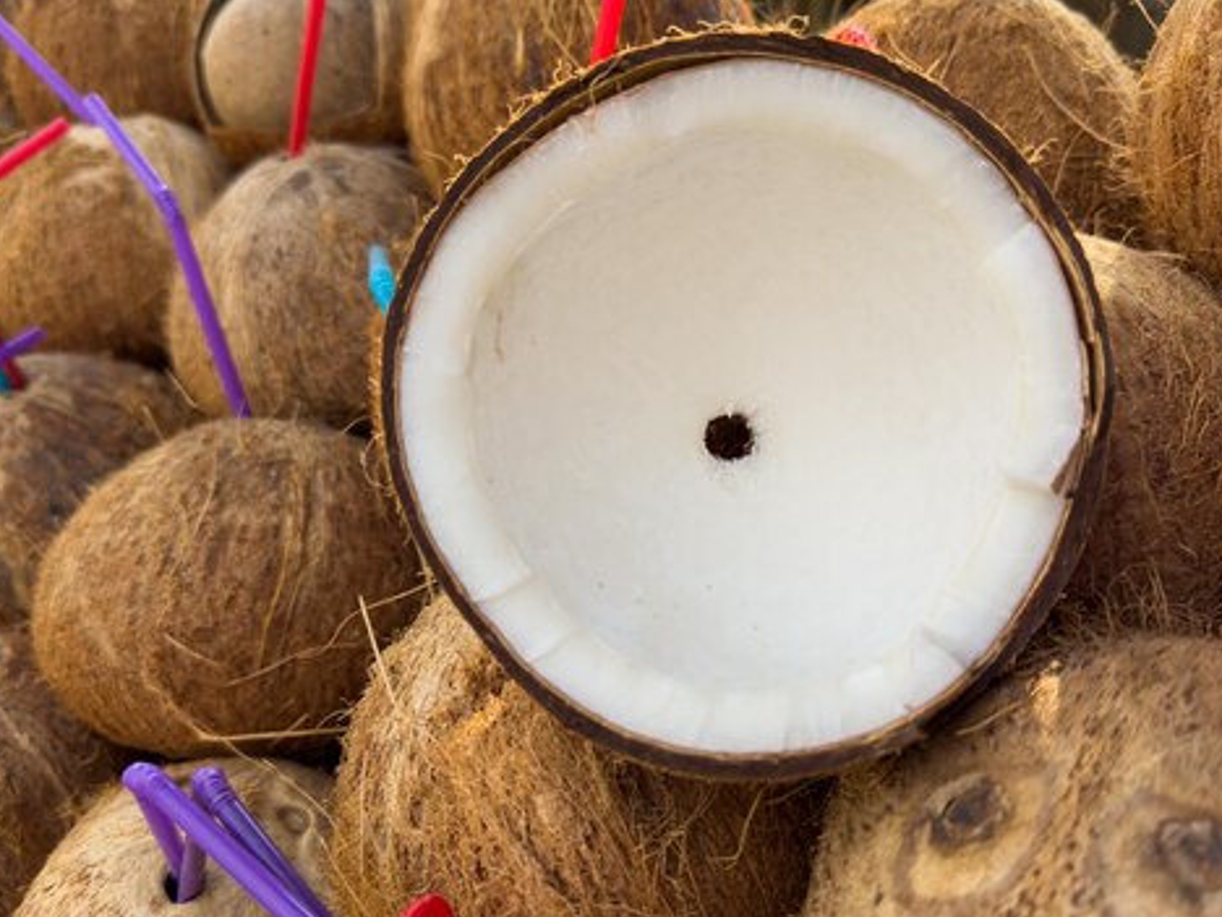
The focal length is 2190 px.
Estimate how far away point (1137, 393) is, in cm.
41.4
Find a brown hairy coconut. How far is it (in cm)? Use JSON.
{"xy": [557, 860], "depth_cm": 41.5}
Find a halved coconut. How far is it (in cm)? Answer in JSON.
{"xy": [750, 401], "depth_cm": 41.0}
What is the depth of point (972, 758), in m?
0.385
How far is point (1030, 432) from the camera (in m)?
0.380
